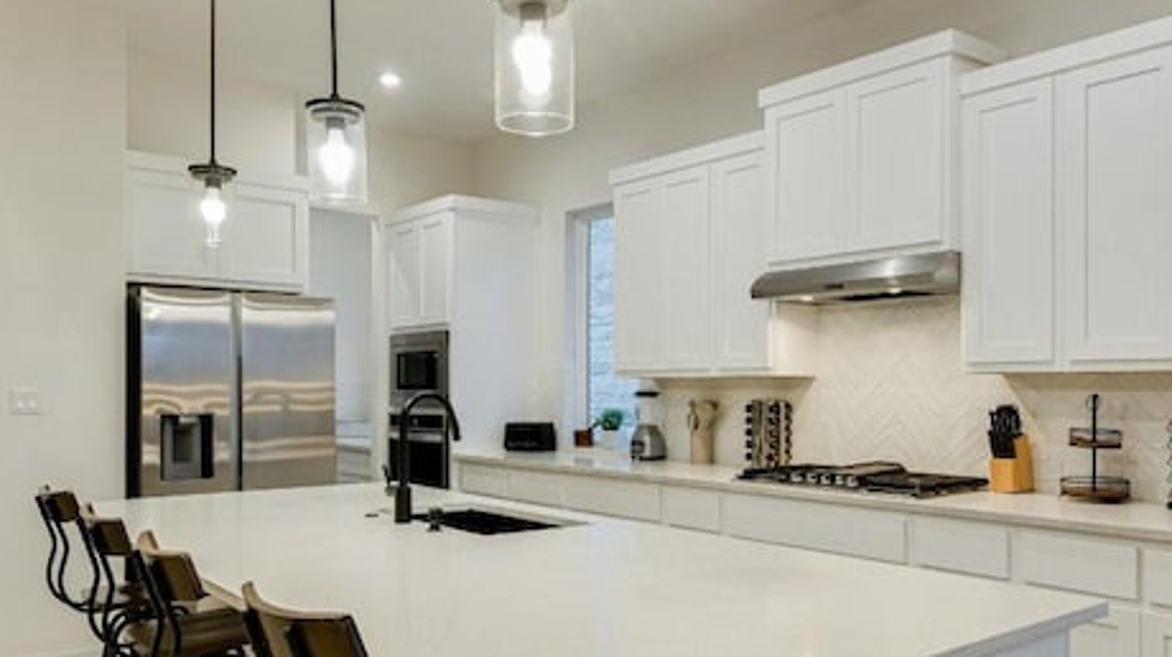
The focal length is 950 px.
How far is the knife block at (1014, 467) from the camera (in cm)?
346.1
